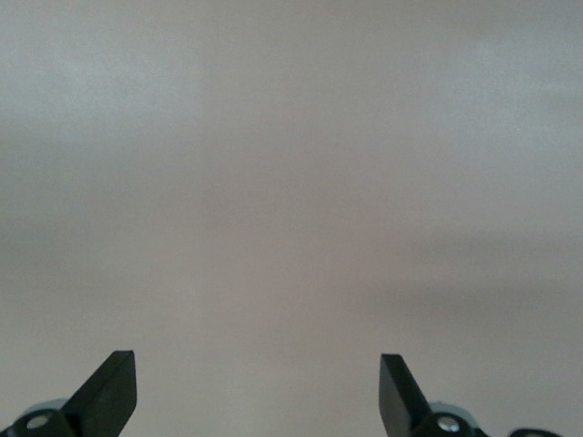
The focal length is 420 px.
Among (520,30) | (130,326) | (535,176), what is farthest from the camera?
(130,326)

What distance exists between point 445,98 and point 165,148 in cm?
37.9

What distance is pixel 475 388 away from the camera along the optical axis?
62.1 centimetres

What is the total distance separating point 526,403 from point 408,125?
0.455 metres

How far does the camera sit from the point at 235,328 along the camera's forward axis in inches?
23.82

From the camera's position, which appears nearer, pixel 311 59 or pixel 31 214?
pixel 311 59

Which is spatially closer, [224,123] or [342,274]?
[224,123]

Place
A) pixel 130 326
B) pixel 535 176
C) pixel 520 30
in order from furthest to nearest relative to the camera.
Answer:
pixel 130 326 > pixel 535 176 > pixel 520 30

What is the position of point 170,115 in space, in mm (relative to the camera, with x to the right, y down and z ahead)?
(-161, -138, 550)

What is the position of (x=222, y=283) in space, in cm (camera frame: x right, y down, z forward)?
(-9.9, 9.2, 59.2)

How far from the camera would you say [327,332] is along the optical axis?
0.605 m

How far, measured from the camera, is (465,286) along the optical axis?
23.29 inches

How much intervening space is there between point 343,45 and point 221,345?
451 mm

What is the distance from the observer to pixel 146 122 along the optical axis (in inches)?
21.72

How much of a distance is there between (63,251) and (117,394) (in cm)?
52.4

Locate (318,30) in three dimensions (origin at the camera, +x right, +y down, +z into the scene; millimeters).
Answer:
(35, -243, 530)

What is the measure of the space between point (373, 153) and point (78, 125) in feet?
1.309

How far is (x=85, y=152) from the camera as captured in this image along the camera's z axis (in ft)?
1.835

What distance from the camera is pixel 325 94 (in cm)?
54.5

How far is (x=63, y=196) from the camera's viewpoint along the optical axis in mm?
570

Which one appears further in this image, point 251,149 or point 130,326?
point 130,326

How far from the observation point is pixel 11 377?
62.1 centimetres

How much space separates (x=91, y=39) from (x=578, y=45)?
0.633 m
